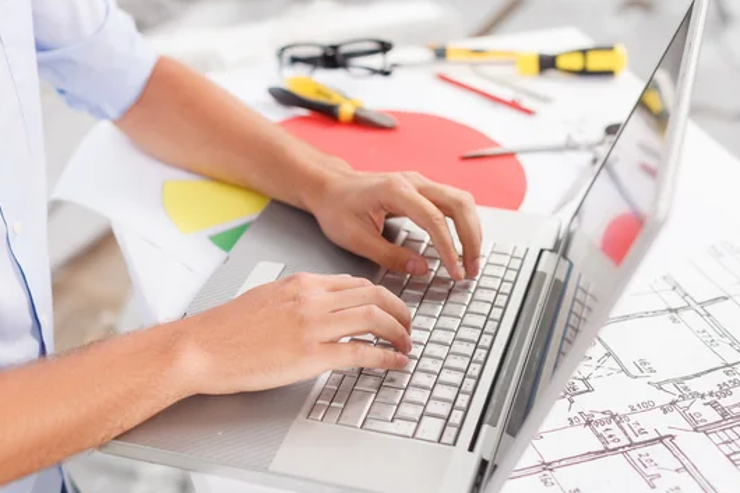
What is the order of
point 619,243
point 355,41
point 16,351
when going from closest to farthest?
point 619,243 < point 16,351 < point 355,41

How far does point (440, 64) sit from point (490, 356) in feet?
2.06

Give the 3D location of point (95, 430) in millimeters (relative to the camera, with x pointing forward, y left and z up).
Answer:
(589, 188, -126)

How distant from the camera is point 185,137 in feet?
3.05

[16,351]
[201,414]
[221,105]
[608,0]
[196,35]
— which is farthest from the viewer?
[608,0]

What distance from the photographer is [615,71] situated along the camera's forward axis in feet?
3.70

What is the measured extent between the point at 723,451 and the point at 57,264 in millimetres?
1353

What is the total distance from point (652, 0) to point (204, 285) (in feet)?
6.98

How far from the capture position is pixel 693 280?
0.79m

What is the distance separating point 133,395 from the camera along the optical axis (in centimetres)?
60

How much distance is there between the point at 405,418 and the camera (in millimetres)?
596

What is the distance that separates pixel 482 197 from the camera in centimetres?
90

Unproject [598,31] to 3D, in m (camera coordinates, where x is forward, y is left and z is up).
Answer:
(2.35, -0.63, 0.59)

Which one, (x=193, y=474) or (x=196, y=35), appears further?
(x=196, y=35)

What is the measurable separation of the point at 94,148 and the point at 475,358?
56cm

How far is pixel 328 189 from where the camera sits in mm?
843

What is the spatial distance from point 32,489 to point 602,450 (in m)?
0.50

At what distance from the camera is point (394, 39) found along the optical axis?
1.39 meters

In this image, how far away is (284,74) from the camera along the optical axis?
1.16 metres

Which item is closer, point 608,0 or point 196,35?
point 196,35

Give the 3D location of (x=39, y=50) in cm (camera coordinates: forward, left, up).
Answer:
(89, 34, 20)

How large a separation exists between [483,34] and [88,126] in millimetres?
838

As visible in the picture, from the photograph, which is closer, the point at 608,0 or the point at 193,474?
the point at 193,474
